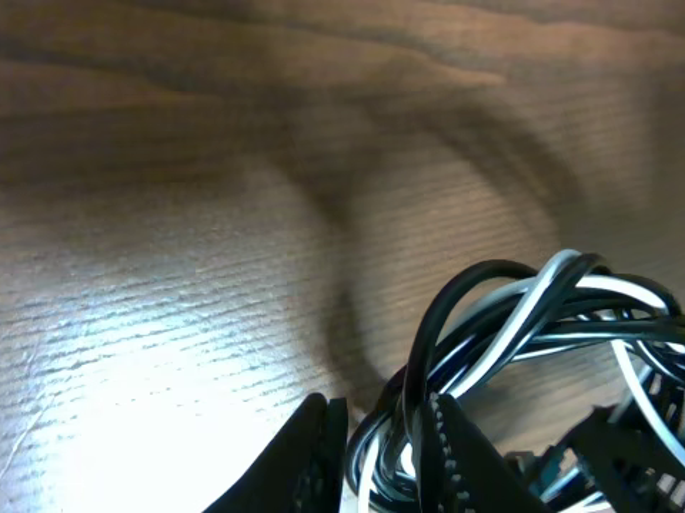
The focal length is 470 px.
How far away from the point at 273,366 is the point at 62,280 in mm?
66

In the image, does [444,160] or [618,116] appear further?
[618,116]

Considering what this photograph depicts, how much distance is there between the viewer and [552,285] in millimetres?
120

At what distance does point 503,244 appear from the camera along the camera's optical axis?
0.182 meters

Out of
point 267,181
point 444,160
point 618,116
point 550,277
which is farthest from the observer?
point 618,116

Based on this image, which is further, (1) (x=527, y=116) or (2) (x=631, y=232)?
(2) (x=631, y=232)

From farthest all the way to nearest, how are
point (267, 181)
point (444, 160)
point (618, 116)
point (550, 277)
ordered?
point (618, 116), point (444, 160), point (267, 181), point (550, 277)

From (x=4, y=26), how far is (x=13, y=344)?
7.9 centimetres

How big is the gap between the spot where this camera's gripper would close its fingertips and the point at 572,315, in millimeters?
70

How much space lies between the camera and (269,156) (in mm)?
143

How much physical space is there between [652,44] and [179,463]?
24.9 centimetres

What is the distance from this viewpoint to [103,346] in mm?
137

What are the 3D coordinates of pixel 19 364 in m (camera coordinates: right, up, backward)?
(-0.086, -0.029, -0.130)

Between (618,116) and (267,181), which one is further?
(618,116)

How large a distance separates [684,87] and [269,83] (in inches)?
7.66

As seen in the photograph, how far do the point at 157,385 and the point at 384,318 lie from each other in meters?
0.077

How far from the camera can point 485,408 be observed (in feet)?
0.649

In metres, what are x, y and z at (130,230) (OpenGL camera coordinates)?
(-0.058, 0.007, -0.133)

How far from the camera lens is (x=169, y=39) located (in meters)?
0.127

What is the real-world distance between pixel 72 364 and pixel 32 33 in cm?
8.6

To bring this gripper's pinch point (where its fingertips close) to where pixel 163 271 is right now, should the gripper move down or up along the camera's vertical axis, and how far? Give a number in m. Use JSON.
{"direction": "up", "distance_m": 0.030}

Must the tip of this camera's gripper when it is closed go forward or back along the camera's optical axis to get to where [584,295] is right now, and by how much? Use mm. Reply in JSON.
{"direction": "forward", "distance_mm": 32}

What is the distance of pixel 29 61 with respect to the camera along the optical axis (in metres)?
0.118

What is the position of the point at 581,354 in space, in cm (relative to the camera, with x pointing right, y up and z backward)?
(11.5, -4.7, -21.4)

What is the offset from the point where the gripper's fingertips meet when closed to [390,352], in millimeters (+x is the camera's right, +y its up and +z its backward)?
(11, -2, -78)

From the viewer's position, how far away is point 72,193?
12.7cm

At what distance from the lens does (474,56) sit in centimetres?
16.0
